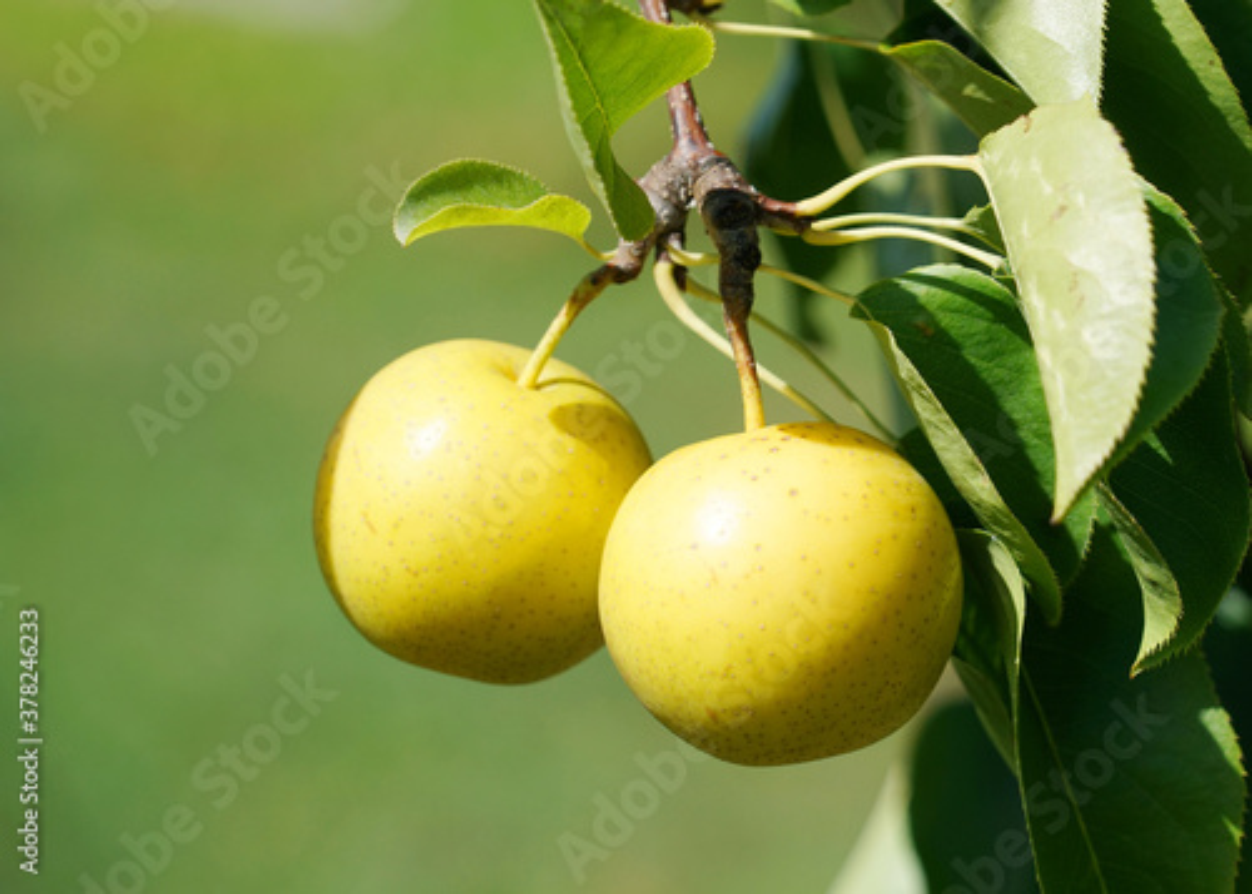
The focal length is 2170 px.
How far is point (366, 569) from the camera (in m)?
0.465
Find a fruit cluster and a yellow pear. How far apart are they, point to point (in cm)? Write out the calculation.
Fruit cluster: at (637, 552), depth ≈ 42.4 cm
Yellow pear: at (782, 592), depth ≈ 40.9 cm
Difference across the image ≈ 2.8 cm
Depth difference = 42.4 - 40.9 = 1.5 cm
Total distance = √(difference across the image² + depth difference²) = √(2.8² + 1.5²) = 3.2 cm
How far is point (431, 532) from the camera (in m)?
0.455
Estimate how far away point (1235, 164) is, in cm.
44.1
